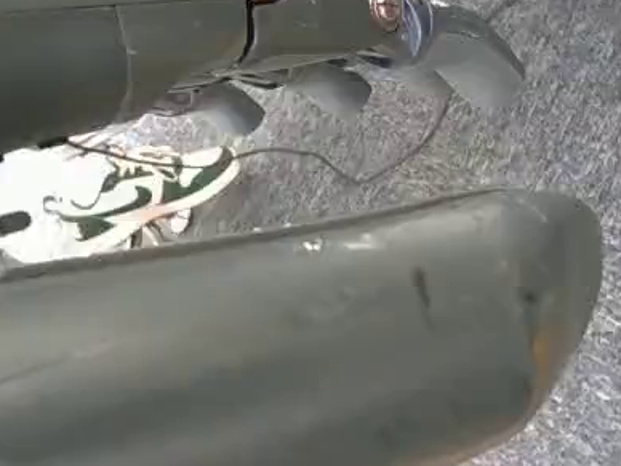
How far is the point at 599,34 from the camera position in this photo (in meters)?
0.762

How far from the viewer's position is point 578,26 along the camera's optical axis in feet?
2.580

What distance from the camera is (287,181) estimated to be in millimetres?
1063

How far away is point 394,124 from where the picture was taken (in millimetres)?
950

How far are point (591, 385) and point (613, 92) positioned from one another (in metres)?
0.316

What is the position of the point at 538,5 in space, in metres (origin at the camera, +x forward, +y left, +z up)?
(0.838, -0.283, 0.282)

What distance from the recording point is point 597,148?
2.376ft

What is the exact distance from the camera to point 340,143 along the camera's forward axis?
1.018 metres

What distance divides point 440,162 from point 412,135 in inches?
2.76

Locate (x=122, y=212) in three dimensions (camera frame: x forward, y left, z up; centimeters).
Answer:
(113.9, 30.6, 3.4)

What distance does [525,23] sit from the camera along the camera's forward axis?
842 mm

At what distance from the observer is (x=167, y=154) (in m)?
1.172

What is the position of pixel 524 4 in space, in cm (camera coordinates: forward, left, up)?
(85.4, -27.0, 28.9)

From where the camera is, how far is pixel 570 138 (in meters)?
0.752
